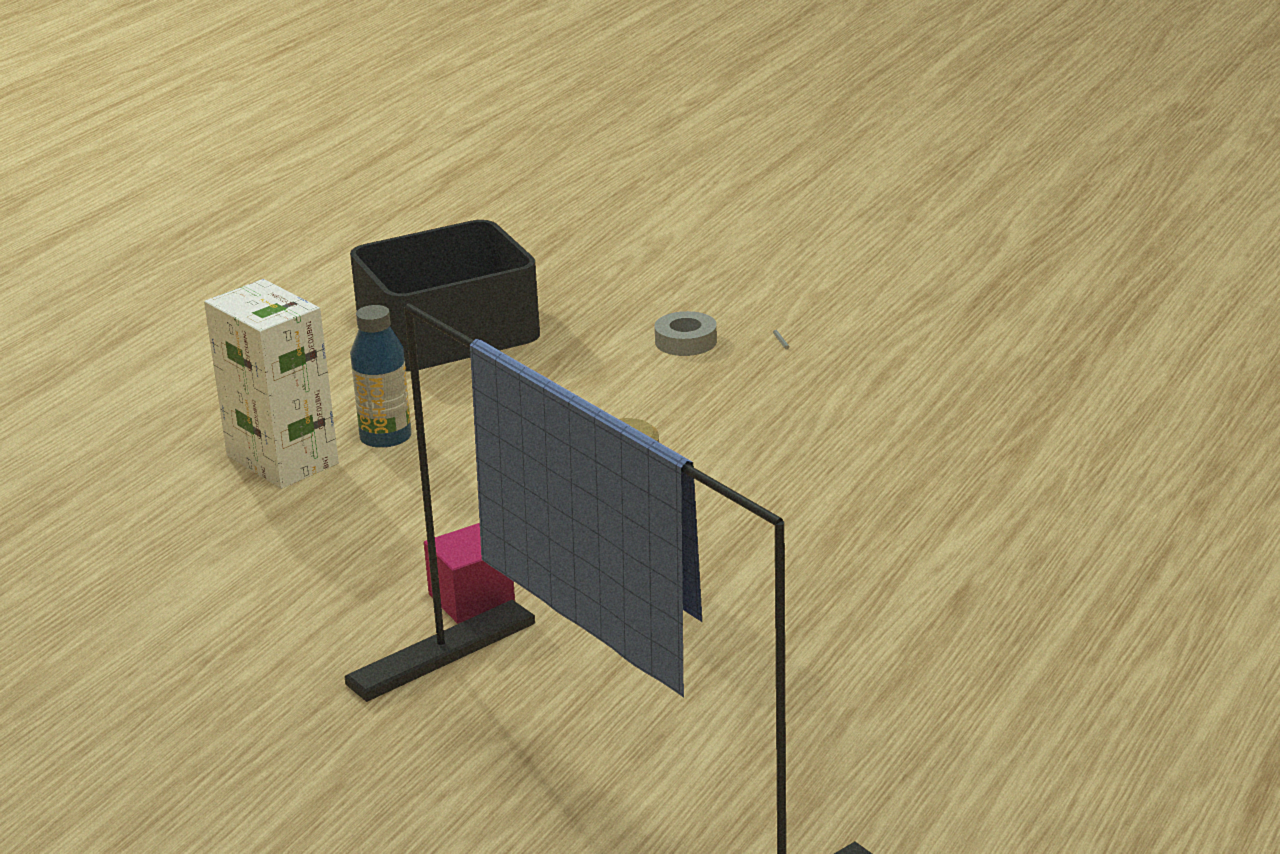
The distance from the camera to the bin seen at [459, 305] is 214 cm.
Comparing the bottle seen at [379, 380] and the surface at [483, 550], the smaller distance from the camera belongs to the surface at [483, 550].
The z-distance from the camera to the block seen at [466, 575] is 174 cm.
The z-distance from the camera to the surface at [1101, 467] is 194 cm.
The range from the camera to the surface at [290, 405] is 193 cm.
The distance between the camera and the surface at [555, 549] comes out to 150 cm.
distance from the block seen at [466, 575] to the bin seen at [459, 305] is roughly 47 cm
